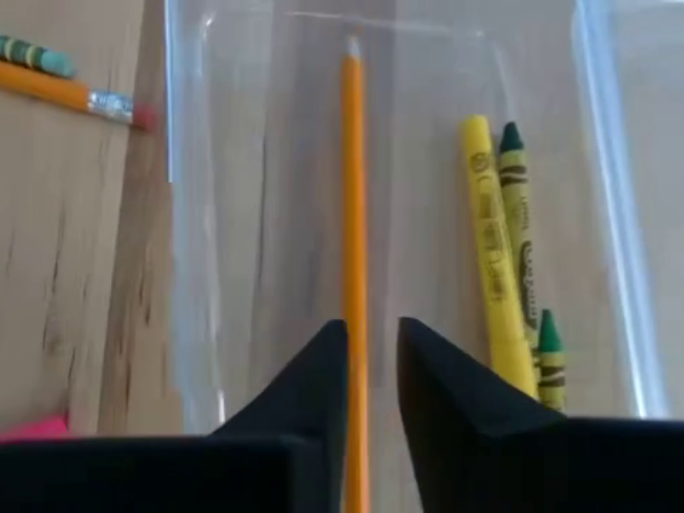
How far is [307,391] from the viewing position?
0.070 m

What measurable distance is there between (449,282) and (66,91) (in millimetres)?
138

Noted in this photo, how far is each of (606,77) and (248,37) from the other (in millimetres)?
135

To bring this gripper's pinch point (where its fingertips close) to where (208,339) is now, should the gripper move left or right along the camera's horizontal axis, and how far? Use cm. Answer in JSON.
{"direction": "left", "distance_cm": 4.7}

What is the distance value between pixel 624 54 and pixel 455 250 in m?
0.106

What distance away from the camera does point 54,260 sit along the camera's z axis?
0.458 feet

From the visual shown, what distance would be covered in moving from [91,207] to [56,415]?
6.4 cm

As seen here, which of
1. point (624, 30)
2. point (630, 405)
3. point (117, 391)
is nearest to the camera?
point (117, 391)

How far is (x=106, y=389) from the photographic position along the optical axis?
137mm

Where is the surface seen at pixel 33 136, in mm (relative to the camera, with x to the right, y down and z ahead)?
(-99, -38, 143)

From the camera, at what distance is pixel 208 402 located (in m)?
0.141

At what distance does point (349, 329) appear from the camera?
0.481 ft

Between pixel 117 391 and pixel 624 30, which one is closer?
pixel 117 391

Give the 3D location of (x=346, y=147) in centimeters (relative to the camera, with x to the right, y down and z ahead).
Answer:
(0.1, -3.7, 15.8)

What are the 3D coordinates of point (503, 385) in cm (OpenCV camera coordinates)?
(2.4, 2.0, 7.2)

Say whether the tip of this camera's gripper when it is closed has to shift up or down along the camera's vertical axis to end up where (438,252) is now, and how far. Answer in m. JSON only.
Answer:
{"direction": "up", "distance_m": 0.020}

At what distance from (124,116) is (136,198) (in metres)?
0.027

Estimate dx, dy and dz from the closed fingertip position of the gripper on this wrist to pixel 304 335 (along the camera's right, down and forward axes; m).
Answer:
(-0.018, 0.006, 0.038)

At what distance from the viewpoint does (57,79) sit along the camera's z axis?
144mm

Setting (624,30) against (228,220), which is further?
(624,30)

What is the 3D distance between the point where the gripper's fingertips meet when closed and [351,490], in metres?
0.056

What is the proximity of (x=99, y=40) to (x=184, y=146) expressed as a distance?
46mm

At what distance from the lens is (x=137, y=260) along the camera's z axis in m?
0.144

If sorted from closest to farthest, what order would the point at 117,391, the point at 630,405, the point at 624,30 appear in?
the point at 117,391
the point at 630,405
the point at 624,30

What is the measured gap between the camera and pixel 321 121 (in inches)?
6.26

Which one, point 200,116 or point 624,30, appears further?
point 624,30

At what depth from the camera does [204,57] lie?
0.512ft
